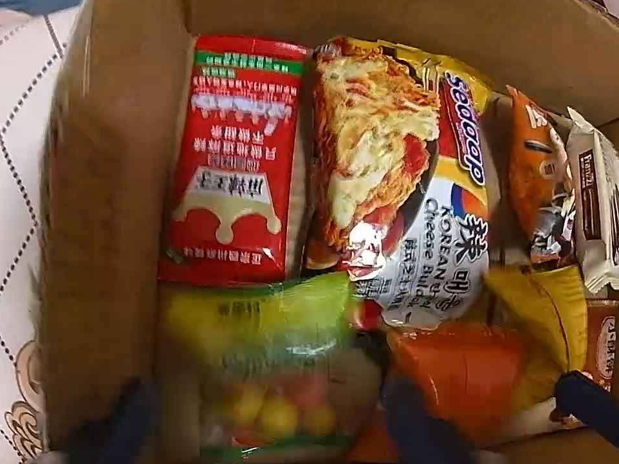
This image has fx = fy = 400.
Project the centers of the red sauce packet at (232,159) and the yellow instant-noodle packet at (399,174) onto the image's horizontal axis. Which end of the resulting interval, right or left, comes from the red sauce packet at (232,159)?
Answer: left
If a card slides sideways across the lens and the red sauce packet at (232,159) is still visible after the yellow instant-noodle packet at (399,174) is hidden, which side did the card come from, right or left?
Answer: right
